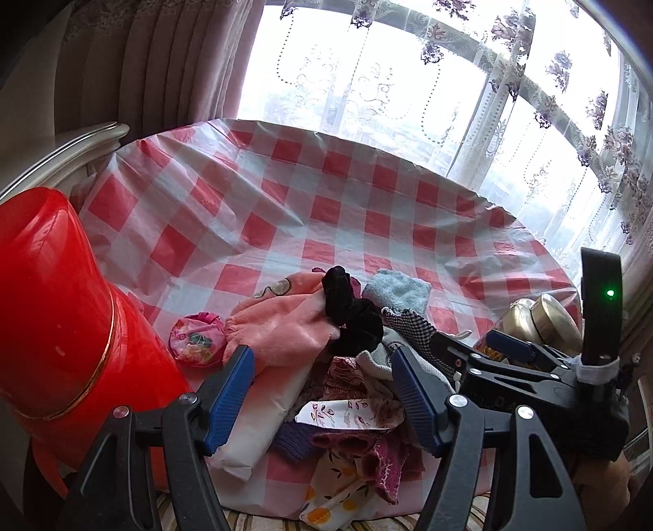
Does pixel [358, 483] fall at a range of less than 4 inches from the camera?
no

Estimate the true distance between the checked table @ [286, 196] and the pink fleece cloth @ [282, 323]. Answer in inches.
13.5

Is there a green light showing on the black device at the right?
Yes, a small green light is lit on it.

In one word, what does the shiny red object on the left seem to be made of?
Plastic

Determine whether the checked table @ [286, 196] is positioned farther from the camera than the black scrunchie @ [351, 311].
yes

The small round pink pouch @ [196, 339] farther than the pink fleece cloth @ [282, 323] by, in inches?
1.4

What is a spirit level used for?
Checking that a surface is level

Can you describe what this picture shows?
A pile of mixed cloth items lies on a red and white checked sheet in front of a curtained window, with black gripper parts and a shiny red object around it.

